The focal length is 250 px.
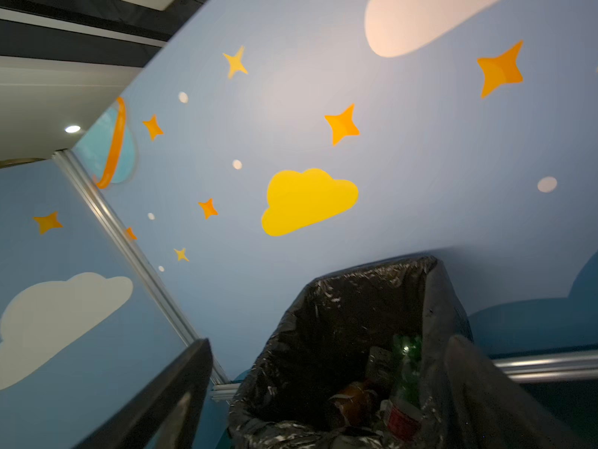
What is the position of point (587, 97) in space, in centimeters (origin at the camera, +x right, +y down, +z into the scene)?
(41.6, -17.0, 31.1)

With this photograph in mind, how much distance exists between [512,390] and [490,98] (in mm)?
443

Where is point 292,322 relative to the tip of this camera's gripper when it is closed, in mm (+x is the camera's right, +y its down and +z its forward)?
(-19, 129, 401)

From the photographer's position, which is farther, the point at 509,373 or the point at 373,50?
the point at 509,373

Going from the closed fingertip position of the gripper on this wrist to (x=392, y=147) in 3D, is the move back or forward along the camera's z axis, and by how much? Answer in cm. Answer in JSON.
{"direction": "forward", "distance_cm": 34.4}

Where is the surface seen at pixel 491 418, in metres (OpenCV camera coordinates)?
(0.057, 0.053, 0.073)

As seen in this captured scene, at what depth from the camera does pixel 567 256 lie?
0.402 m

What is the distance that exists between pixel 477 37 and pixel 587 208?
313 mm

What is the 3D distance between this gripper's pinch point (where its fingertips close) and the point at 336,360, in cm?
51.8

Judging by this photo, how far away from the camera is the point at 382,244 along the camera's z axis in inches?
20.84

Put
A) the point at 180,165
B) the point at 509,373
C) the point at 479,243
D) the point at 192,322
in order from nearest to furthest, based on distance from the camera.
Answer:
the point at 479,243
the point at 509,373
the point at 180,165
the point at 192,322

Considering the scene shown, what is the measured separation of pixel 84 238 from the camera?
31.28 inches

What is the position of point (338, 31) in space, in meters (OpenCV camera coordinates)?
(0.068, -0.304, 0.399)

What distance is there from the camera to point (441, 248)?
483mm

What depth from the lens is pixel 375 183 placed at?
480 mm

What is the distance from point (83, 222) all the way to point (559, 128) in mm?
1123

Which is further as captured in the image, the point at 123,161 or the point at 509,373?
the point at 123,161

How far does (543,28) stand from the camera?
30.1cm

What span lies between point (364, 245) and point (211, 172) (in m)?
0.393

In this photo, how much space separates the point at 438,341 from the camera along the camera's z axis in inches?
11.01

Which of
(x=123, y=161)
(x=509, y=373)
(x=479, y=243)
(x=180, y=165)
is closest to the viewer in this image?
(x=479, y=243)

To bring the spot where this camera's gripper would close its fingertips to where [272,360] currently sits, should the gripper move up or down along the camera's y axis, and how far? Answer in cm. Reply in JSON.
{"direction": "down", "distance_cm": 16.6}

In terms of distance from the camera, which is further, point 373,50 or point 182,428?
point 373,50

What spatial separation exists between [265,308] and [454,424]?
578 millimetres

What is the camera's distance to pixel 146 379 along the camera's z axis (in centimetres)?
82.3

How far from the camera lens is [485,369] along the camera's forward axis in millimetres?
72

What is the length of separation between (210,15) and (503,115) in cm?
54.2
